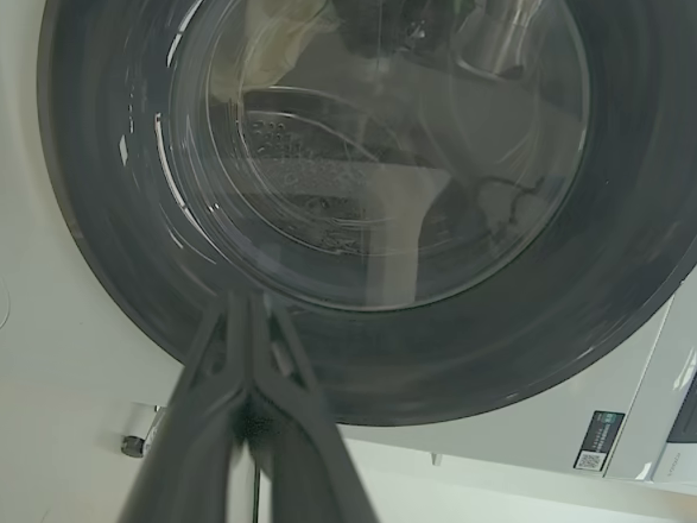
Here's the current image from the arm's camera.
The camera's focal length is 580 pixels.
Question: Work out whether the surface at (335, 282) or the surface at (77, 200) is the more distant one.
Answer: The surface at (335, 282).

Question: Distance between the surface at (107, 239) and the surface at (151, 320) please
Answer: 3.1 inches.

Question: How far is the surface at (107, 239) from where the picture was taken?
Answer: 17.3 inches.

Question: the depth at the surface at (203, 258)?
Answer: 18.3 inches.

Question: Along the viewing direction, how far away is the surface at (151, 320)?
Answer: 18.4 inches.

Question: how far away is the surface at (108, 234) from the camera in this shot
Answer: 17.2 inches.

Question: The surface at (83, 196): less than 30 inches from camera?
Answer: Yes.

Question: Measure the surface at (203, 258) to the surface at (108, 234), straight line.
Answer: 3.1 inches.

